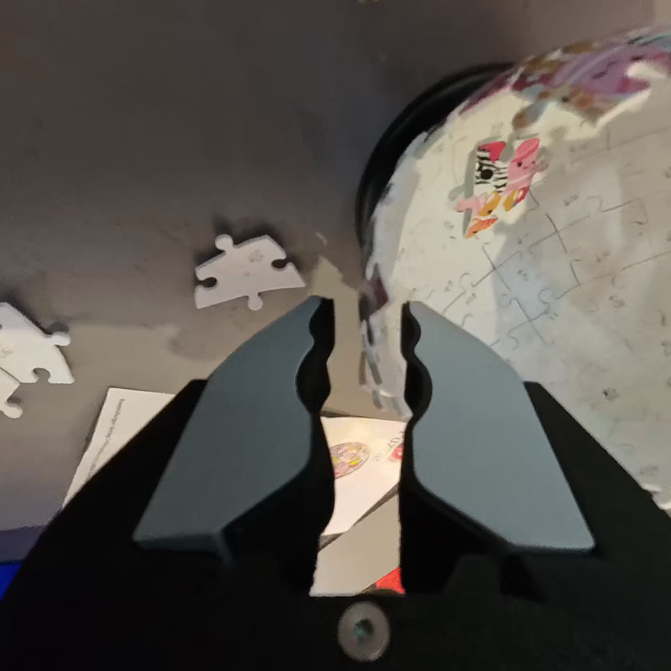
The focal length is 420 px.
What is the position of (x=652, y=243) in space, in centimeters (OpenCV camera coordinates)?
(9.8, -2.8, 12.1)

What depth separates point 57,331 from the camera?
0.157 metres

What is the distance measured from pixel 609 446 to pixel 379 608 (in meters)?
0.124

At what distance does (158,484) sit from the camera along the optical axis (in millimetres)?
73

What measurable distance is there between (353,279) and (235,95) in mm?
79

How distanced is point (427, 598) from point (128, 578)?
1.58 inches

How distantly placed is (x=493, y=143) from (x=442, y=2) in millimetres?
57

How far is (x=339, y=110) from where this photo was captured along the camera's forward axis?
130 mm

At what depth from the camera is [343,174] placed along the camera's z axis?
0.144 m

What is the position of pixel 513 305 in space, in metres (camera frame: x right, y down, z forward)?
(0.070, -0.012, 0.159)

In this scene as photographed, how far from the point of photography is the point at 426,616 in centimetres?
4.9

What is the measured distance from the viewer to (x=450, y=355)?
0.099 metres

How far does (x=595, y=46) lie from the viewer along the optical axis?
0.075m

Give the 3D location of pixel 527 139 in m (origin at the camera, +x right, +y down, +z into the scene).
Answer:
(0.040, -0.040, 0.083)

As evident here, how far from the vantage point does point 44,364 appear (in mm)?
161

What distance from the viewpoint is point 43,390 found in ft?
0.568

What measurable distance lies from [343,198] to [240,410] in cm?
9.2
